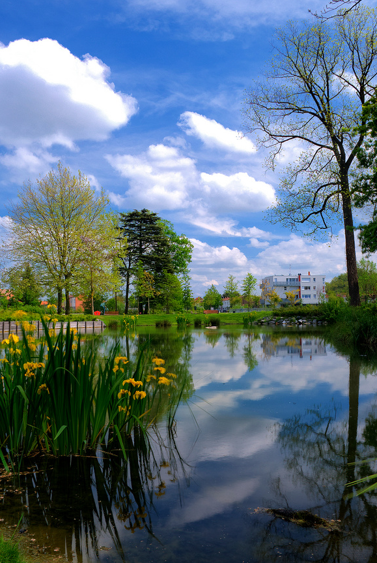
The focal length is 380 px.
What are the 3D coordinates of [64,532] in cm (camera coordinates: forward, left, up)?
(231, 74, -151)

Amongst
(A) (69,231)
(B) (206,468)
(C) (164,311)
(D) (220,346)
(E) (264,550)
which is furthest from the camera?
(C) (164,311)

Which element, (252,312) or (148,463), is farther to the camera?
(252,312)

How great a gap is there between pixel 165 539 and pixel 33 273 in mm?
26246

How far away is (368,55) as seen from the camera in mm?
17559

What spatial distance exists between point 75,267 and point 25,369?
77.9 feet

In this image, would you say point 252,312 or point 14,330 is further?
point 252,312

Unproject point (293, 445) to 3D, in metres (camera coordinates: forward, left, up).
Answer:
(3.66, -1.02, -1.59)

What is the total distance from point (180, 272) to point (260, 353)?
35.1 m

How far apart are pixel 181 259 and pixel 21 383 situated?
42422mm

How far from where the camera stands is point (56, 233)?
25604 mm

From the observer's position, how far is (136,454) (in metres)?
3.48

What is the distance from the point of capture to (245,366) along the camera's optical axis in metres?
8.23

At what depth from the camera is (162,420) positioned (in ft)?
14.6

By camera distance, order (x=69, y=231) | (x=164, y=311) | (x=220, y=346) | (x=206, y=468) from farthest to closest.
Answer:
(x=164, y=311) > (x=69, y=231) > (x=220, y=346) > (x=206, y=468)

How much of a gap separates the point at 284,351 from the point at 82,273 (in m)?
19.1

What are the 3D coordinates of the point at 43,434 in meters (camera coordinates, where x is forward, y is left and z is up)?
(3.22, 1.21, -1.28)

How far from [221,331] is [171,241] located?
25.3 metres

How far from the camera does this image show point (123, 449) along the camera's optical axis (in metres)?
2.93

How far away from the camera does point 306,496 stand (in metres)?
2.66

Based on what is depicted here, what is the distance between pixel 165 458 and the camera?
338 cm

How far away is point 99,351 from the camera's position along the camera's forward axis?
356 inches

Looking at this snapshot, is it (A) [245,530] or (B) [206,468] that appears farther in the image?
(B) [206,468]
